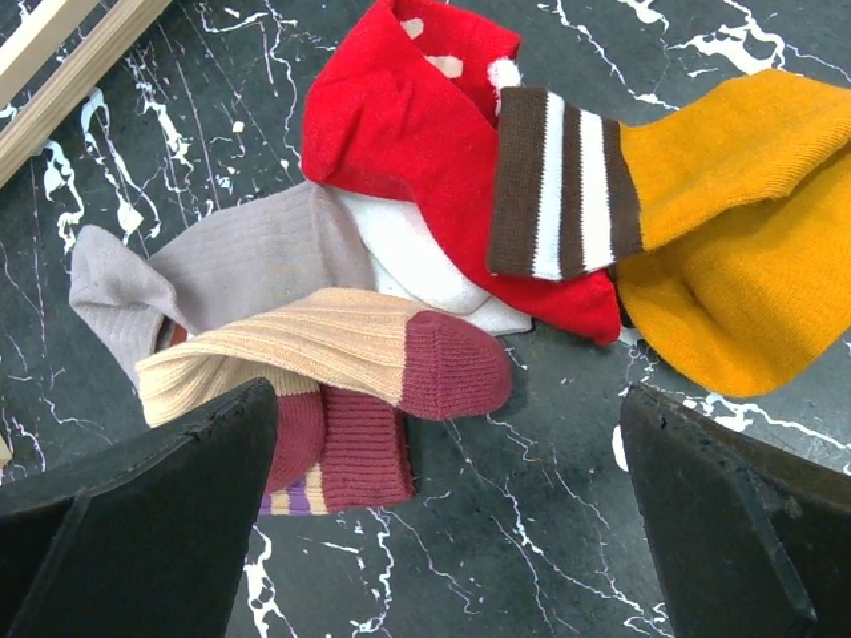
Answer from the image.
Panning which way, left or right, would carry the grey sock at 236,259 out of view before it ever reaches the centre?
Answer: right
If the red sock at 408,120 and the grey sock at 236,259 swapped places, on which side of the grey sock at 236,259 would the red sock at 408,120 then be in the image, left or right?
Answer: left
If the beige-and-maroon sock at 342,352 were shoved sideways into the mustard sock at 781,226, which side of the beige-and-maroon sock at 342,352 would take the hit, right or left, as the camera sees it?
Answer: right
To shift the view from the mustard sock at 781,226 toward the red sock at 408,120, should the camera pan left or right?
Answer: left
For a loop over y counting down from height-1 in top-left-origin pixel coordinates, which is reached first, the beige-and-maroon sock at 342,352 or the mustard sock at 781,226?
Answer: the beige-and-maroon sock
